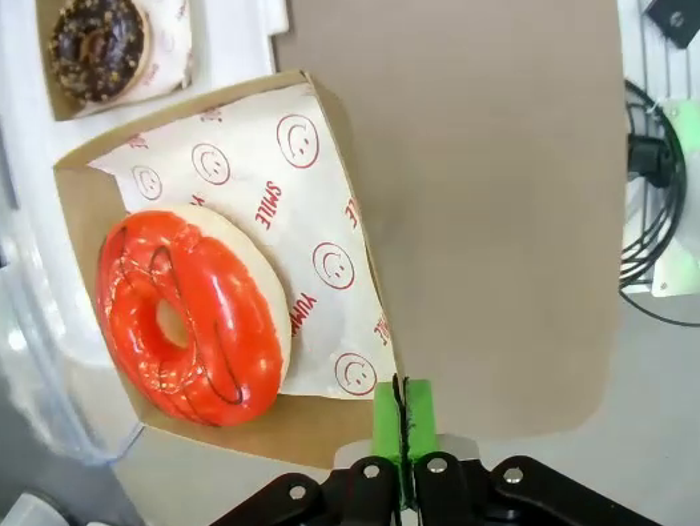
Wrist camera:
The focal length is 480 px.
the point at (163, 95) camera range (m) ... 0.331
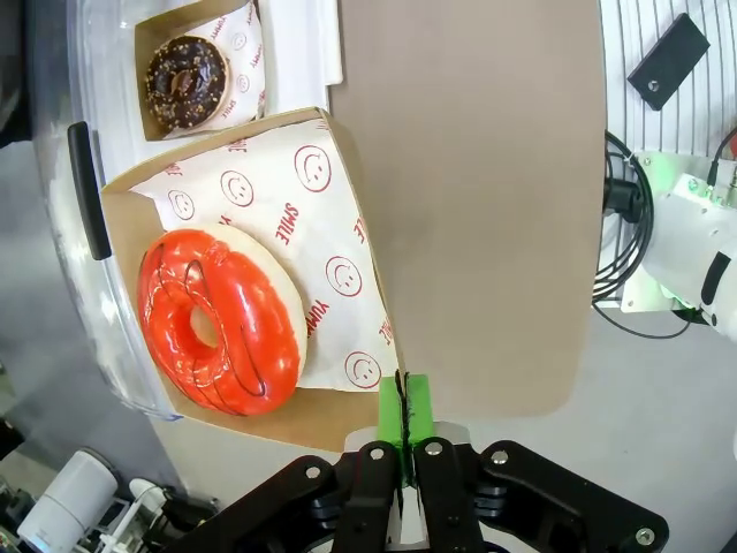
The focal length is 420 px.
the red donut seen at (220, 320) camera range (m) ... 0.154
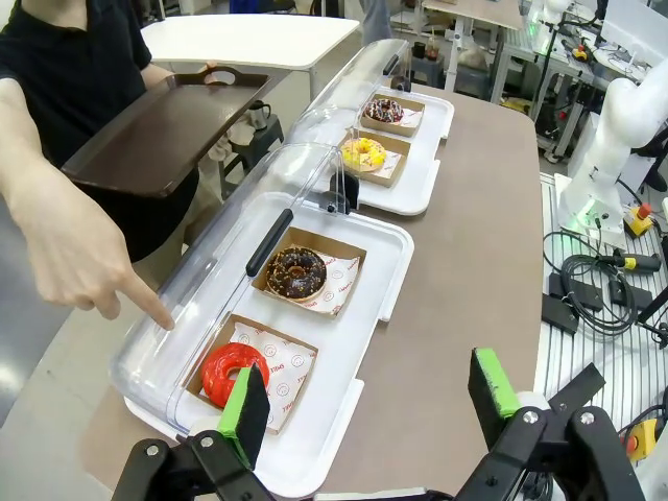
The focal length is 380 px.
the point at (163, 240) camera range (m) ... 0.876
